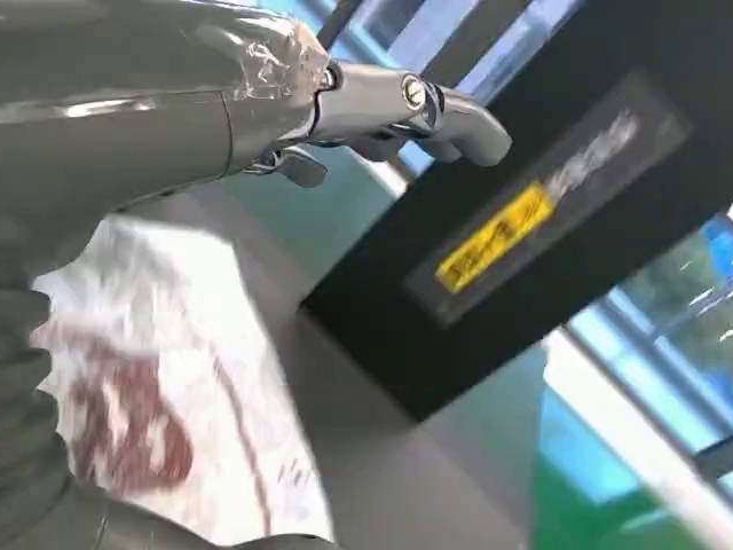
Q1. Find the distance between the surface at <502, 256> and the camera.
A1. That's 0.336 m.

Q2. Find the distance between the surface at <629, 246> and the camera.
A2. That's 0.301 m.

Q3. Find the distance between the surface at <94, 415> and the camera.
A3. That's 0.255 m.

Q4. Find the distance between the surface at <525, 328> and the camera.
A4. That's 0.347 m.

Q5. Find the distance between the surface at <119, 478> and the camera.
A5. That's 0.245 m.

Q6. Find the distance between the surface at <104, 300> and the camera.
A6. That's 0.298 m.

